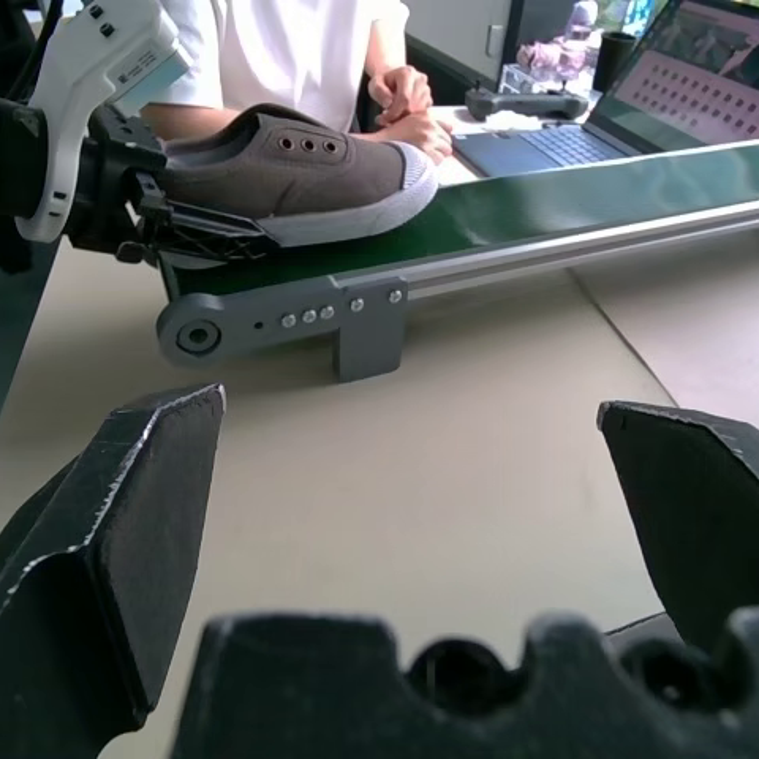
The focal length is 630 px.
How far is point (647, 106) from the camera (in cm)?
79.2
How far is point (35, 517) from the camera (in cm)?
6.2
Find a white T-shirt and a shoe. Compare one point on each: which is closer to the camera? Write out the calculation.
White T-shirt: pixel (293, 54), depth: about 78.8 cm
Shoe: pixel (310, 182), depth: about 31.6 cm
Compare the depths: 31.6 < 78.8
Closer: shoe
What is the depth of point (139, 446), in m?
0.071
